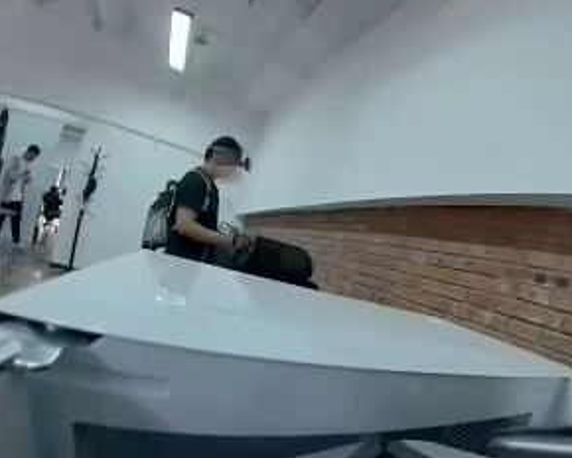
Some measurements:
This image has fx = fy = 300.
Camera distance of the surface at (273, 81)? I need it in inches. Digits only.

155.0

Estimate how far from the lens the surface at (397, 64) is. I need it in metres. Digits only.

1.697

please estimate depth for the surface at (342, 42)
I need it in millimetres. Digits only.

2784

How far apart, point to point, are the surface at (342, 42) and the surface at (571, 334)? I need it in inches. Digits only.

121.9

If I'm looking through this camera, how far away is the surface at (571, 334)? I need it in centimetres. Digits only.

53.0

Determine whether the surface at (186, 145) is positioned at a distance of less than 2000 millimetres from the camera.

No.

